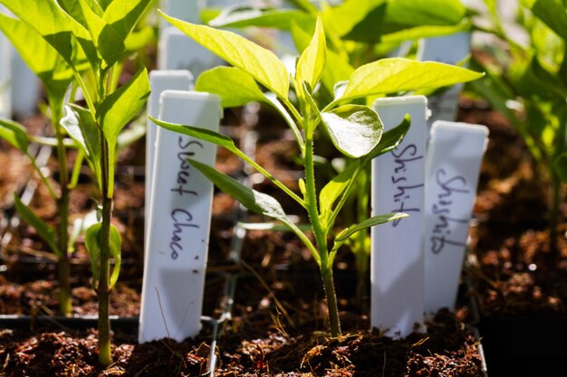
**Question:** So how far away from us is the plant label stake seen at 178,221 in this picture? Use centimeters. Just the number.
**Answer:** 33.9

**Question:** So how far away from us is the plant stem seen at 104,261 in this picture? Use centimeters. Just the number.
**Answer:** 31.9

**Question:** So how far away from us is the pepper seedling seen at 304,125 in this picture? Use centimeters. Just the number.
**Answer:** 31.1

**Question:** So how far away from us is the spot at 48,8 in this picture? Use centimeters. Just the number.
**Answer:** 29.7

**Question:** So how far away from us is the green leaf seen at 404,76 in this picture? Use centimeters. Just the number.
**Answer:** 29.8

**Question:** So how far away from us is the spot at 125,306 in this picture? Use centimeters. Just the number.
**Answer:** 38.3

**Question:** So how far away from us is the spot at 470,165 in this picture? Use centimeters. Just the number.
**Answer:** 36.4

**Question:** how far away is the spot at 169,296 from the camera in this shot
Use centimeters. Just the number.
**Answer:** 34.2

